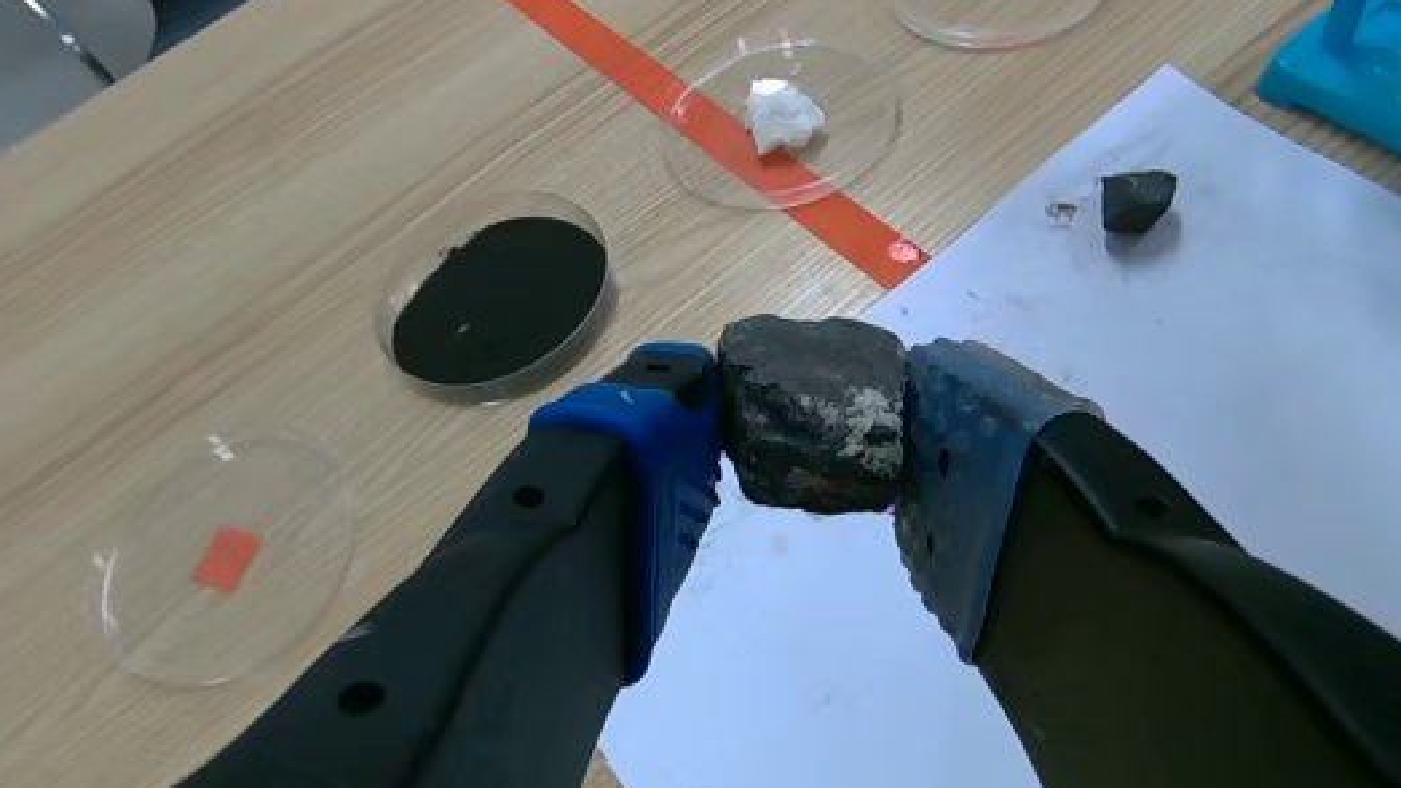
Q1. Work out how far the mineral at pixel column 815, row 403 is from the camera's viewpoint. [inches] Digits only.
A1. 5

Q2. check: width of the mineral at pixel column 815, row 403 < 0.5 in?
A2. No.

